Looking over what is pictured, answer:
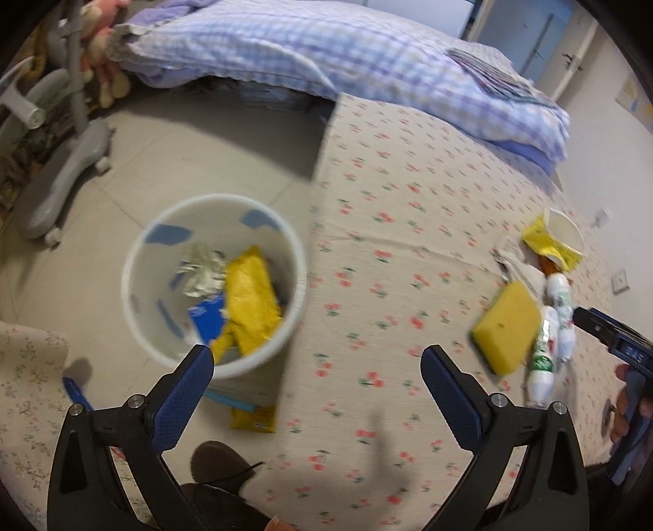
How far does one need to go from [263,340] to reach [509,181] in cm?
46.7

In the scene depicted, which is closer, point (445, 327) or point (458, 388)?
point (458, 388)

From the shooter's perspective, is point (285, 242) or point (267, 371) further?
point (267, 371)

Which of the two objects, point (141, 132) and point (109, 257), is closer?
point (109, 257)

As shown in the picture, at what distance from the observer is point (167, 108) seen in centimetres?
78.1

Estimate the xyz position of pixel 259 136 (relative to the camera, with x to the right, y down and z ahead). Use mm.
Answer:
(-200, -467, 733)

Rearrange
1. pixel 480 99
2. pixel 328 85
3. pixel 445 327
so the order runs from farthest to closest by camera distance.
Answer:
pixel 328 85
pixel 480 99
pixel 445 327

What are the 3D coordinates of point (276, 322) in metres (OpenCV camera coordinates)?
(-0.047, 0.050, 0.271)

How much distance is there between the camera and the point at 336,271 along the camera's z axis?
0.742ft

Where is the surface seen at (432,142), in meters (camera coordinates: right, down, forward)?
(0.175, -0.209, 0.325)

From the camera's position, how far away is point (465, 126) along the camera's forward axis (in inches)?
13.99

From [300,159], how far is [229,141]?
253 mm

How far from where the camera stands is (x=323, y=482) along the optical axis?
0.151 m

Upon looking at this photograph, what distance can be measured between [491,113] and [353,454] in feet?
1.762

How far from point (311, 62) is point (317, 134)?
1.144 feet

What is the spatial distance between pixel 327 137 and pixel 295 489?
0.394 m

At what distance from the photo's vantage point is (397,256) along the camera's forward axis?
234mm

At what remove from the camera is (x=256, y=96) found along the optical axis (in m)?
0.748

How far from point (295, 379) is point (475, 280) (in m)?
0.205

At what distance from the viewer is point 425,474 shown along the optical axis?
0.153 metres

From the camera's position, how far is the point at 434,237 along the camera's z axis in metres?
0.247

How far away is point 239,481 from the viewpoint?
30.3 centimetres

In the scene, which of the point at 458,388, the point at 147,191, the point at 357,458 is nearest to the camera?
the point at 458,388
